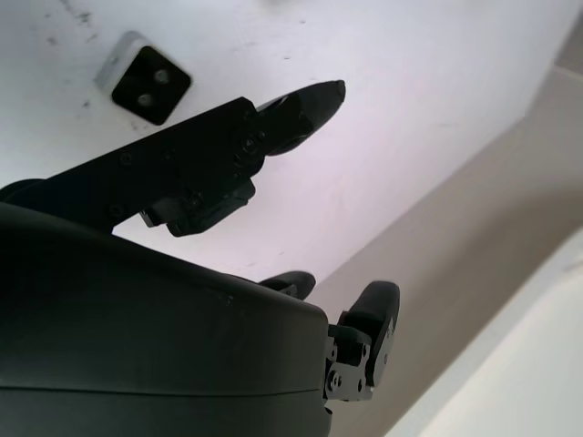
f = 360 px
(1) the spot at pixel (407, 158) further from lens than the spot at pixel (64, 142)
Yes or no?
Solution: Yes.
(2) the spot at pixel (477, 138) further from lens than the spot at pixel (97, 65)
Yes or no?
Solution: Yes.
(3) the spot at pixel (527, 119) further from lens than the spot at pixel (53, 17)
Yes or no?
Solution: Yes.
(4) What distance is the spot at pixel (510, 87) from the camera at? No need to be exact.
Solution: 62 cm.
